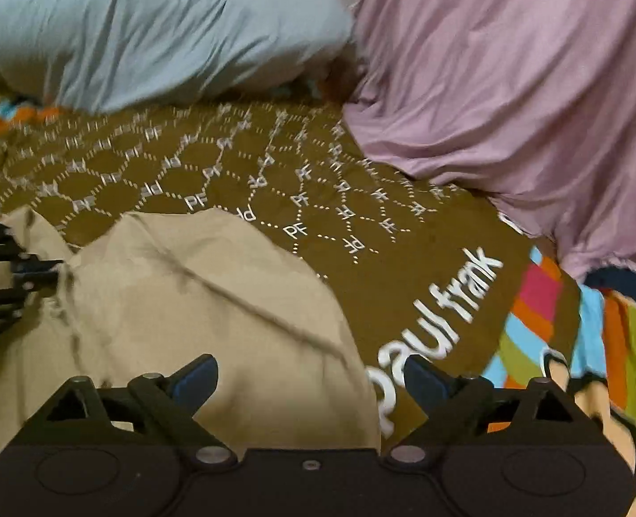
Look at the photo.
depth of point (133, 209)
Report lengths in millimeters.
377
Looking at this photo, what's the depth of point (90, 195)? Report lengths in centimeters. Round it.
37
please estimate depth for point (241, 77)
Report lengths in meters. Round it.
0.65
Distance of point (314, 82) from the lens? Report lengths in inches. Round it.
39
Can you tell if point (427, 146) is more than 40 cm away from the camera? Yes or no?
Yes
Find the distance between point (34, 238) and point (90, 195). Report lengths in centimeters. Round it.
11
